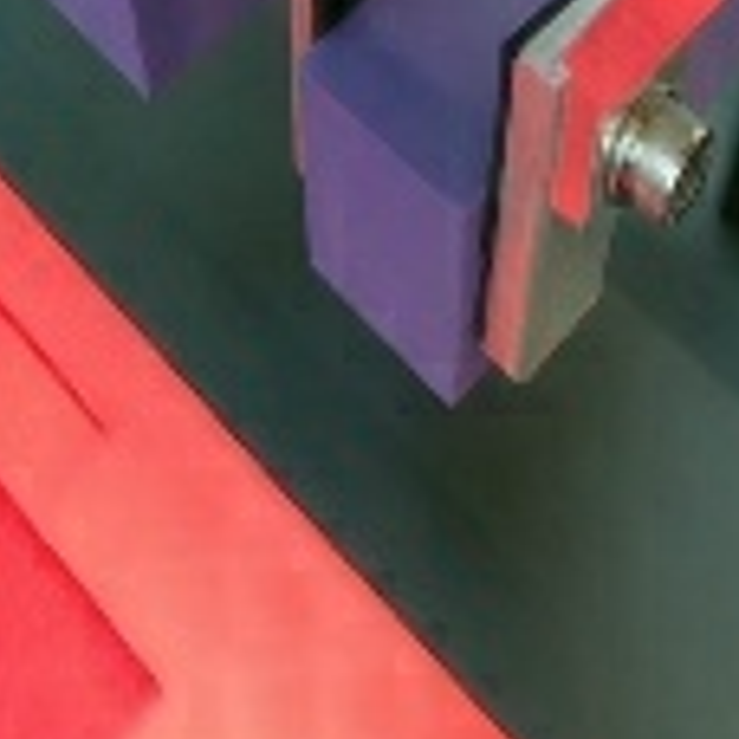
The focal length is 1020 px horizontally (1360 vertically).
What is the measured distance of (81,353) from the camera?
0.177 metres

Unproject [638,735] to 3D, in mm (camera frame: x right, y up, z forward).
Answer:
(54, -55, 200)

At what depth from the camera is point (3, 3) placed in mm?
283

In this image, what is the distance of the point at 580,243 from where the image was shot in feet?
0.434

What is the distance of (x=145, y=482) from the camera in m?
0.168

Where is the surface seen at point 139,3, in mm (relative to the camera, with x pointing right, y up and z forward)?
(-38, 46, 172)

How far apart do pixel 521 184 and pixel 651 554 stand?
0.361 ft

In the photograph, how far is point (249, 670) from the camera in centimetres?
15.5

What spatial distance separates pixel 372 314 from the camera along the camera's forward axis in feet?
0.505

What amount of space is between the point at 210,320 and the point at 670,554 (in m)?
0.112

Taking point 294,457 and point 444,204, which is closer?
point 444,204

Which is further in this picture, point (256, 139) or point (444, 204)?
point (256, 139)

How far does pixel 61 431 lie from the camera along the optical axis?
7.20 inches

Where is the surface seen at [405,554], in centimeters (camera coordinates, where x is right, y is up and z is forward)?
(0.8, -3.0, 21.7)

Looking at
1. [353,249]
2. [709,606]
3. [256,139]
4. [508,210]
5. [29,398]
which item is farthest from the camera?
[256,139]

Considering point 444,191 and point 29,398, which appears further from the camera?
point 29,398

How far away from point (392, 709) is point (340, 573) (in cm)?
1.8

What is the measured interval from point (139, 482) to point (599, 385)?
109 mm

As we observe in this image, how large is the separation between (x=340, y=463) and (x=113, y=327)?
6.4 centimetres

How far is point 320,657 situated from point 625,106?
78 millimetres

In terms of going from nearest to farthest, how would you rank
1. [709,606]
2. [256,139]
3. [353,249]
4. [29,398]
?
[353,249] → [29,398] → [709,606] → [256,139]

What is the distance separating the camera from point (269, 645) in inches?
6.16

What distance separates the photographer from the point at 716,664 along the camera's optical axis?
20.4 cm
